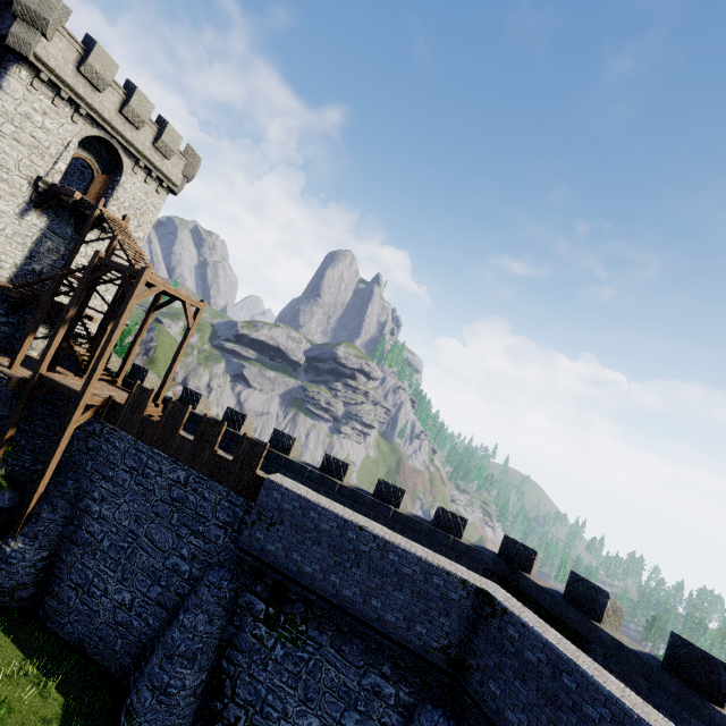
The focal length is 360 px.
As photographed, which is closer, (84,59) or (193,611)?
(193,611)

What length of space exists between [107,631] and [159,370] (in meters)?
64.6

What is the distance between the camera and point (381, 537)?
472 inches

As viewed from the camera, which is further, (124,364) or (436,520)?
(124,364)

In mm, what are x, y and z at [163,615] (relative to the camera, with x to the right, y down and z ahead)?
(-7515, 9528, 13703)

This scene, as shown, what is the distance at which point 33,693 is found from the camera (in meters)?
11.5

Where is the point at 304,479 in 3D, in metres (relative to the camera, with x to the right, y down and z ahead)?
(-2.75, 5.48, 17.09)

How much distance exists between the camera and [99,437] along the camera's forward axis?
52.6ft

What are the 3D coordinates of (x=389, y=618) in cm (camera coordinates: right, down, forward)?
(84, 805, 1143)

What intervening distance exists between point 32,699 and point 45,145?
24336mm

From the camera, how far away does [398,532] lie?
15773mm

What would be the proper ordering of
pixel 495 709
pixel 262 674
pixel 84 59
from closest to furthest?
pixel 495 709, pixel 262 674, pixel 84 59

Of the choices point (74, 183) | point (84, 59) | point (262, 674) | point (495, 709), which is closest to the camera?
point (495, 709)

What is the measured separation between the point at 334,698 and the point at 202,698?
15.5 feet

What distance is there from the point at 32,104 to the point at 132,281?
10094 millimetres

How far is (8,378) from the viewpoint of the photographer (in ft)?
52.5

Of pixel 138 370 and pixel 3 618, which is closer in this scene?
pixel 3 618

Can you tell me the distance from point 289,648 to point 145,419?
10540 millimetres

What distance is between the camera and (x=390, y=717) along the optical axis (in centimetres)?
1130

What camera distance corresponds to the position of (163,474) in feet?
49.0

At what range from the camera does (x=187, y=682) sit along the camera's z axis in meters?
11.9

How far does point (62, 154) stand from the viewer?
65.5ft

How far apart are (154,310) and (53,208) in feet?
26.9
